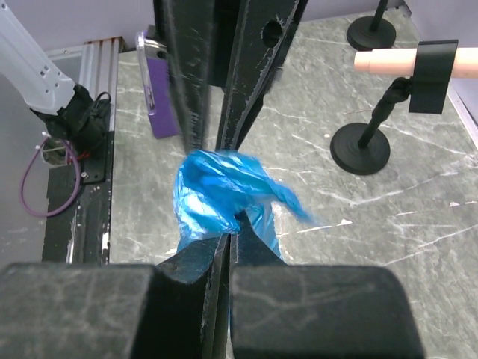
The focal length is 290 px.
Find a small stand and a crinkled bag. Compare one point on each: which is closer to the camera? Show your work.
Small stand: at (369, 33), depth ≈ 67.5 cm
Crinkled bag: at (218, 185), depth ≈ 13.3 cm
Depths: 13.3 < 67.5
Closer: crinkled bag
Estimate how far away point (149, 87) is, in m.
0.502
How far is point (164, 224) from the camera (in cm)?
53.1
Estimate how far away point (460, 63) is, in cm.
32.9
